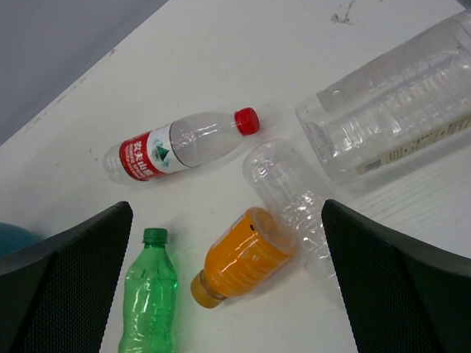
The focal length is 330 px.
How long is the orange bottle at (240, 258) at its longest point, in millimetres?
Somewhere around 129mm.
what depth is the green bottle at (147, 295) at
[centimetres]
Close to 37.3cm.
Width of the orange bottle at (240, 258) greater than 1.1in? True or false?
True.
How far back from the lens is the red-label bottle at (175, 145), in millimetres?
It's 398mm away.
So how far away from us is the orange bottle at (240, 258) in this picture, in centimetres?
About 31.2cm.
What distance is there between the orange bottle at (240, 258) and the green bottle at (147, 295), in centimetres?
13.6cm
